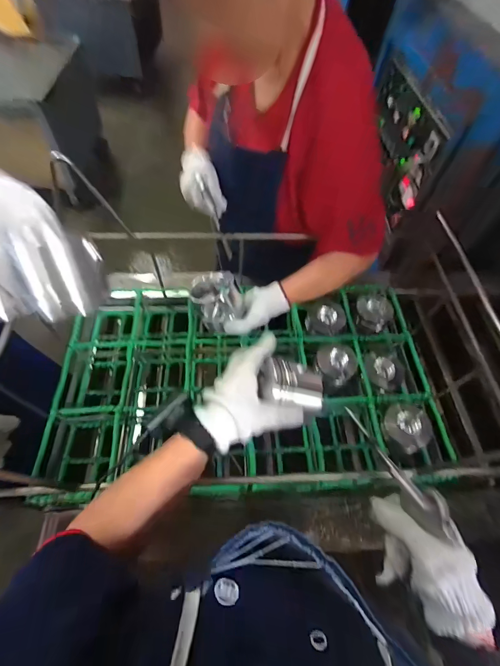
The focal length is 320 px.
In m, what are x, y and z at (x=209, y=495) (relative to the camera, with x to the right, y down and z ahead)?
(-0.076, 0.308, 0.599)

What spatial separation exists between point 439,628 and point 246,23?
79.2 centimetres

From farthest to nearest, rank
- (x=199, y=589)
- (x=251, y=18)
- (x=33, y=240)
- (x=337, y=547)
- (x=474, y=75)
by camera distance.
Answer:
(x=474, y=75), (x=337, y=547), (x=251, y=18), (x=33, y=240), (x=199, y=589)

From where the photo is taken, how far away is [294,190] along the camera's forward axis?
1.971ft

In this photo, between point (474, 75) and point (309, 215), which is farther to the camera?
point (474, 75)

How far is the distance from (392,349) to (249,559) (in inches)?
27.54

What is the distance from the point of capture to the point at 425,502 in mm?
359

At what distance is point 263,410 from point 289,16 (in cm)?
55.4

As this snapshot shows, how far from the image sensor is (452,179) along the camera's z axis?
787mm

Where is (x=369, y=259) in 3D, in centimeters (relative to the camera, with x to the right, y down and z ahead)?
(24.6, -15.2, 65.2)

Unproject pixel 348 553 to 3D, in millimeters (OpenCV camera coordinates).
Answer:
(181, 406, 582)

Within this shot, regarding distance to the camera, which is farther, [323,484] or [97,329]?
[97,329]

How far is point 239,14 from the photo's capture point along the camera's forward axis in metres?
0.457

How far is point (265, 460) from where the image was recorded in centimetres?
71.0

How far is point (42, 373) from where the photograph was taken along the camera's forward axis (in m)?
0.779

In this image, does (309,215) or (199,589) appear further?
(309,215)

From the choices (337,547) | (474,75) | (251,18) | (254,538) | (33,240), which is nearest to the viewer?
(254,538)

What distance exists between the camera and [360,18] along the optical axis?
51.81 inches

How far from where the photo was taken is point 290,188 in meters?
0.602

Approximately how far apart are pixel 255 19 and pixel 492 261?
1207mm

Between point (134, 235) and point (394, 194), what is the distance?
900mm

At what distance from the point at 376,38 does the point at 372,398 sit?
149.7 cm

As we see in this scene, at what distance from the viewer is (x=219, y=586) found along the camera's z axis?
9.67 inches
